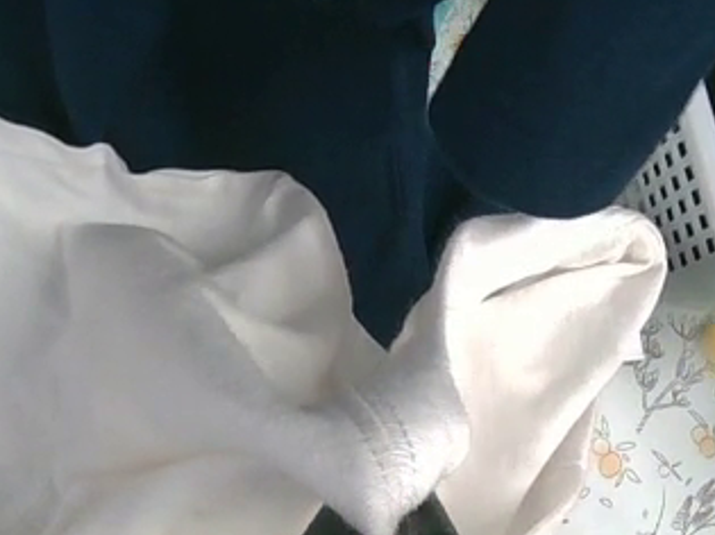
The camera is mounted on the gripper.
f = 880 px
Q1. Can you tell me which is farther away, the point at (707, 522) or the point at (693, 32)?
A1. the point at (707, 522)

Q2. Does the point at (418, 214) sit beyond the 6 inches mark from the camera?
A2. yes

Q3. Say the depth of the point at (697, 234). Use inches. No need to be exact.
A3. 15 inches

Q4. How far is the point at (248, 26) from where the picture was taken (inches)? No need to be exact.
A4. 13 inches

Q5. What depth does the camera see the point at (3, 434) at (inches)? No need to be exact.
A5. 12 inches

